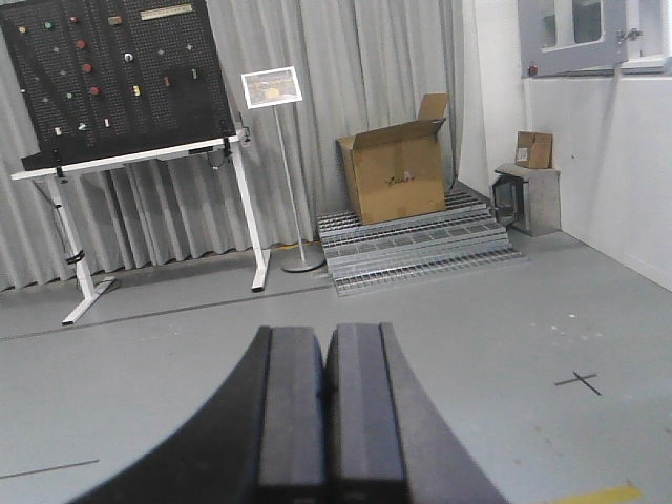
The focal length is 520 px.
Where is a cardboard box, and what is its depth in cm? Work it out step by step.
Position in the image: (536, 146)
Edges: (533, 132), (533, 168)
Apparent size = 168 − 132 = 36 px
True size ≈ 19.5 cm
Depth = focal length × true size / apparent size = 520 × 19.5 / 36 = 281.7 cm
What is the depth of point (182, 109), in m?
2.593
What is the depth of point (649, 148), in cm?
207.5
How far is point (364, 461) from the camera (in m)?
0.080
